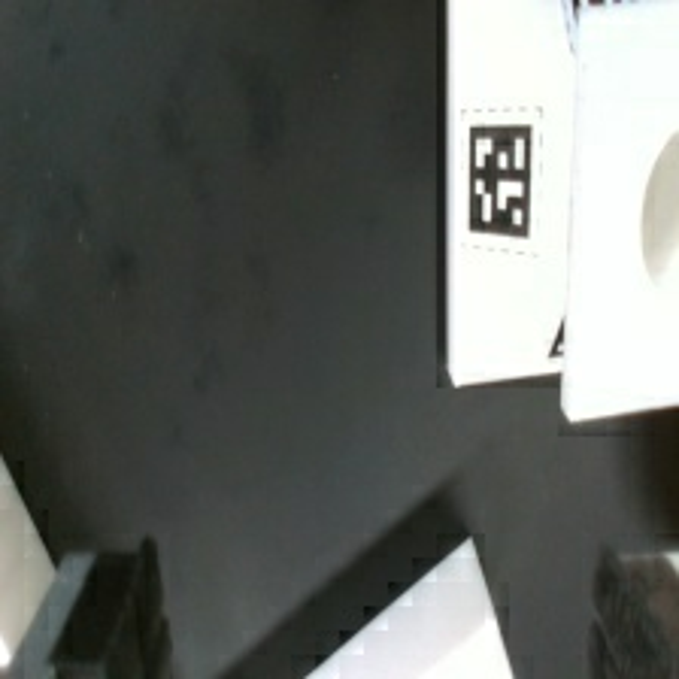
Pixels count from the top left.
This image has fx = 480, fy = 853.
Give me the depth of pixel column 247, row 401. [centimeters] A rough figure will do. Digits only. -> 18
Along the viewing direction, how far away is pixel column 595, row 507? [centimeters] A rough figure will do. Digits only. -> 20
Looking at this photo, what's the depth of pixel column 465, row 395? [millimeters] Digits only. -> 188
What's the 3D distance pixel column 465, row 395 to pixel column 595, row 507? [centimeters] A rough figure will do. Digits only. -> 6
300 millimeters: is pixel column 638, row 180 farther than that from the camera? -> nope
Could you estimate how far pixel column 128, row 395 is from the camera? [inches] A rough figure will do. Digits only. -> 7
